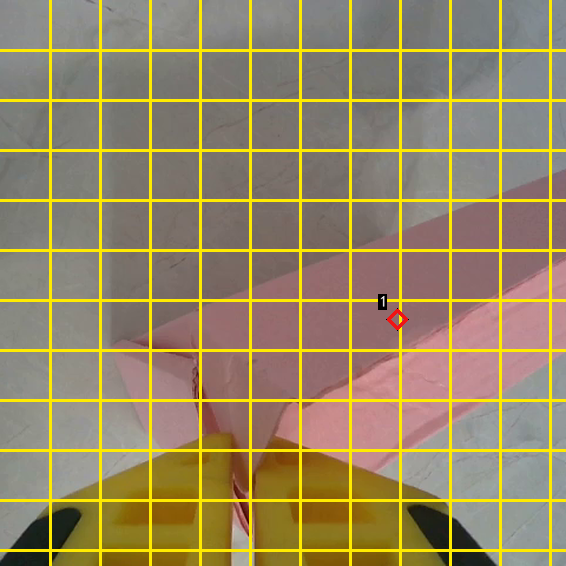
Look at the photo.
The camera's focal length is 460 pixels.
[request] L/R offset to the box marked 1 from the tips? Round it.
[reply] right: 3 centimetres
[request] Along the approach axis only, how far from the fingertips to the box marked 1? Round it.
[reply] 2 centimetres
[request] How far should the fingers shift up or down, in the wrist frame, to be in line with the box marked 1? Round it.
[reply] up: 2 centimetres
